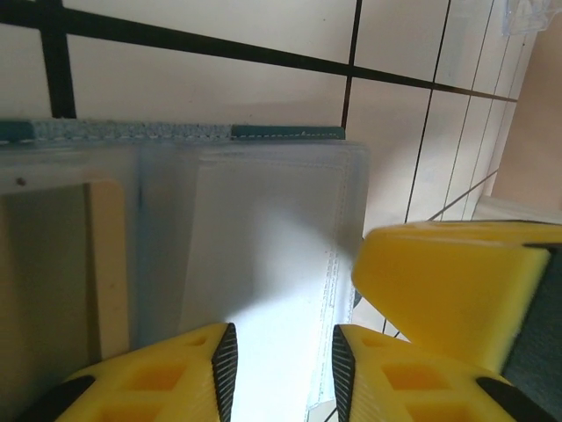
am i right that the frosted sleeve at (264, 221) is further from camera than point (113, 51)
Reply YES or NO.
YES
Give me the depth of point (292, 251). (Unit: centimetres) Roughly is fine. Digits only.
11
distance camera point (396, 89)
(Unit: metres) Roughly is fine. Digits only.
0.17
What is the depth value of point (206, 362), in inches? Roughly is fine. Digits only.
3
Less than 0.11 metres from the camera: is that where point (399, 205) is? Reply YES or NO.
NO
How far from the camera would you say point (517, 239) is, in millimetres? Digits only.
80
